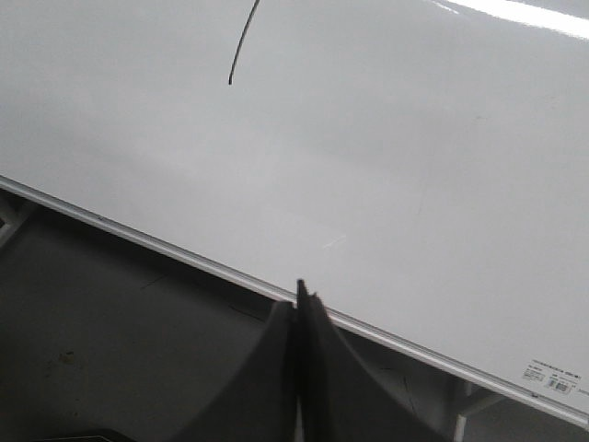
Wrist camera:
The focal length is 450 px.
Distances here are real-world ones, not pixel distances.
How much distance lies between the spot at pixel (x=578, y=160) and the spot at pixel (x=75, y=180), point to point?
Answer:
Between the spot at pixel (x=578, y=160) and the spot at pixel (x=75, y=180), the distance is 53.5 centimeters.
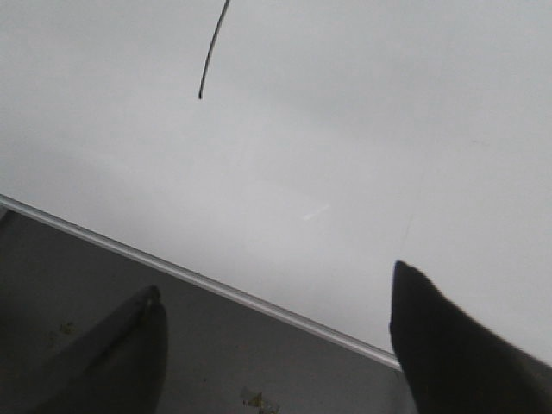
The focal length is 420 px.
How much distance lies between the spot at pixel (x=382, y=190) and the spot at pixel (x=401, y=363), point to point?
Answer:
Between the spot at pixel (x=382, y=190) and the spot at pixel (x=401, y=363), the distance is 27.5 centimeters.
